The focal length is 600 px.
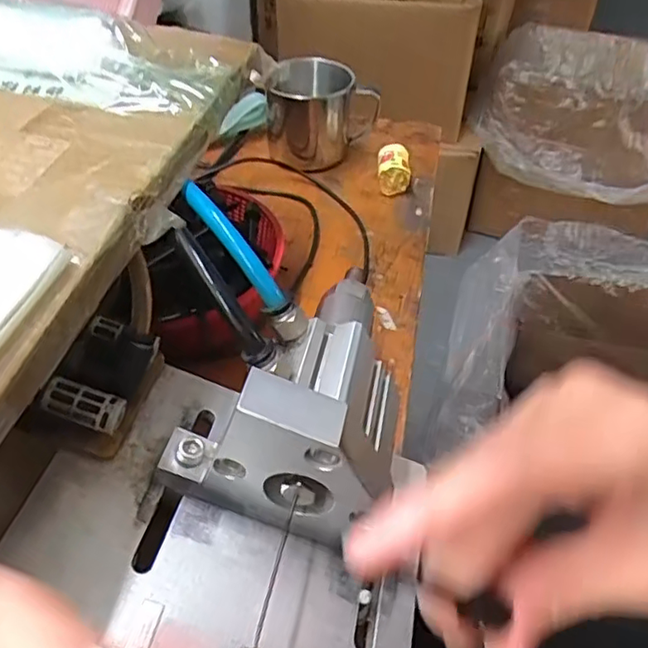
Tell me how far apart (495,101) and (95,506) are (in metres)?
1.375

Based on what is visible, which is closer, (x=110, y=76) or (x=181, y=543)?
(x=181, y=543)

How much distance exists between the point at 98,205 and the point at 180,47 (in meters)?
0.138

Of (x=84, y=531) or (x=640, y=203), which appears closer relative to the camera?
(x=84, y=531)

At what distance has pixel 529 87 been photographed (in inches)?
51.89

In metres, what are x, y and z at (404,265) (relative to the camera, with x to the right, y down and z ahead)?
(0.057, -0.041, 0.424)

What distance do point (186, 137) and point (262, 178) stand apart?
241 millimetres

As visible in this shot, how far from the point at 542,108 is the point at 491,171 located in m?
0.180

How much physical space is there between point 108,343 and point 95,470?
53 millimetres

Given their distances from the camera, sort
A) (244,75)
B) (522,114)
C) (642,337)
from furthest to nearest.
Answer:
(522,114) → (642,337) → (244,75)

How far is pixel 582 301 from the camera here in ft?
2.861

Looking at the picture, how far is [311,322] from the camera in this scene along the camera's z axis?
0.249 metres

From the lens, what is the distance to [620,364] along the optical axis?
3.199 feet

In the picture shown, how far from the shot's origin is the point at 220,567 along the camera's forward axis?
0.752 feet

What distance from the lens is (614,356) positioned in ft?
3.181

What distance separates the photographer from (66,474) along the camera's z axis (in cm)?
23.4

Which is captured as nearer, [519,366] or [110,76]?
[110,76]

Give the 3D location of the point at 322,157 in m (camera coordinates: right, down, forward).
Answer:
(-0.001, -0.141, 0.508)

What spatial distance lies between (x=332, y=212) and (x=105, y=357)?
251 mm

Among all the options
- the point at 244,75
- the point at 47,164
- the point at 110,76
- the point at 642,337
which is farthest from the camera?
the point at 642,337

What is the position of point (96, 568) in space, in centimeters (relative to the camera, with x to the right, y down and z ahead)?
(-8.2, 8.8, 21.5)

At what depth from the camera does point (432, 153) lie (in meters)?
0.544

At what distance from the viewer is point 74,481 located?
0.767 feet
